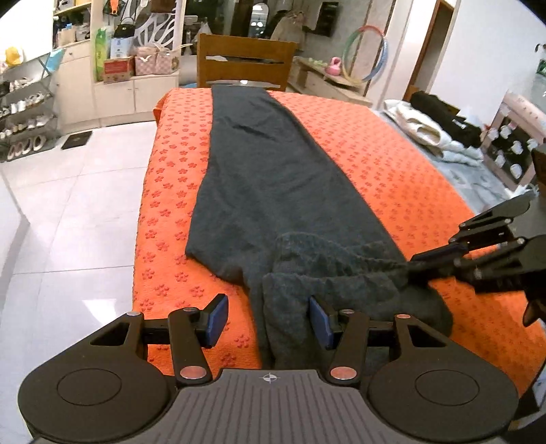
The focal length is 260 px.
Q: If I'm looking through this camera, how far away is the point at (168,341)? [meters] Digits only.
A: 0.088
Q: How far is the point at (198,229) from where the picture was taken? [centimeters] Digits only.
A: 20.5
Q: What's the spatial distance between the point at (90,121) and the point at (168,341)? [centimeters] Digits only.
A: 262.1
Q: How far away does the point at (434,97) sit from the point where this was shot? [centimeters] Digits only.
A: 60.7
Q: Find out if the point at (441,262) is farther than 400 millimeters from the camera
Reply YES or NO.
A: NO
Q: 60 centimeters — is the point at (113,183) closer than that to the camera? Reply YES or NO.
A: NO
